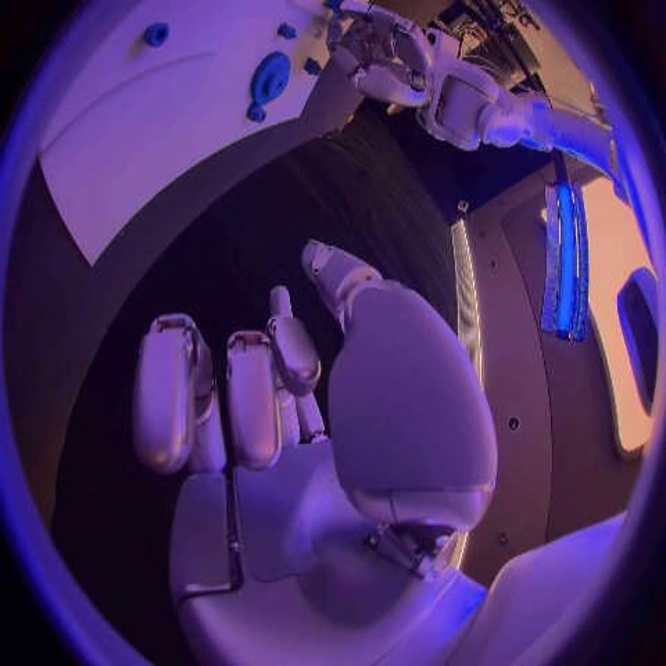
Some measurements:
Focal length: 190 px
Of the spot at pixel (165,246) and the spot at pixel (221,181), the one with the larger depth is the spot at pixel (221,181).
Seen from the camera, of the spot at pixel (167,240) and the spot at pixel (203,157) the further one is the spot at pixel (167,240).
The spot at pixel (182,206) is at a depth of 185 millimeters.
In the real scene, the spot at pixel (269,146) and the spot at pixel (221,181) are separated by 125 millimeters, point to point.
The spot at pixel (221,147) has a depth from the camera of 173 millimeters.
